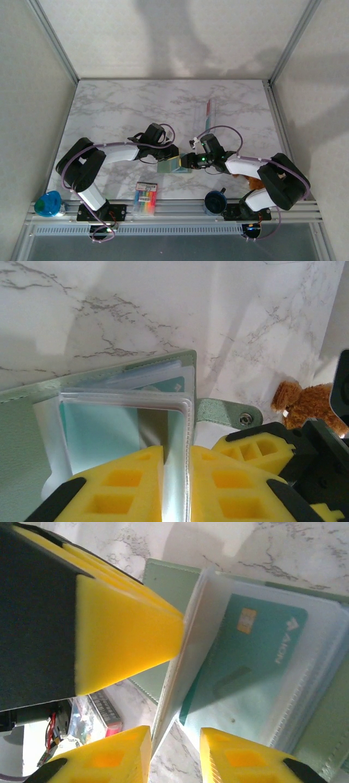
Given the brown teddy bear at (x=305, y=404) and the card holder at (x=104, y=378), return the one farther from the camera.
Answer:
The brown teddy bear
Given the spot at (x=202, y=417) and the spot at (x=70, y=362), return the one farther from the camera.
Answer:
The spot at (x=202, y=417)
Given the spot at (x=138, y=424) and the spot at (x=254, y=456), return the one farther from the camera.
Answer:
The spot at (x=254, y=456)
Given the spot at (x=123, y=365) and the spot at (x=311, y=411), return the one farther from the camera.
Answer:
The spot at (x=311, y=411)
